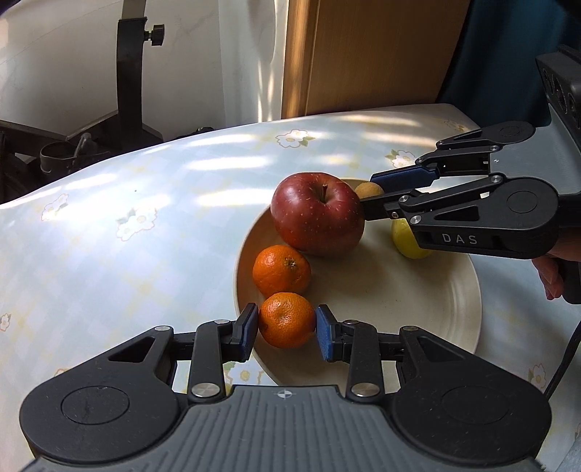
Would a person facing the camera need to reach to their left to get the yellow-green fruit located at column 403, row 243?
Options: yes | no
yes
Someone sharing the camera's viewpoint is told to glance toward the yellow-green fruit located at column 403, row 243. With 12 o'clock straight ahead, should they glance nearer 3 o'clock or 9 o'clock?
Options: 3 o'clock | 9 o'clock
3 o'clock
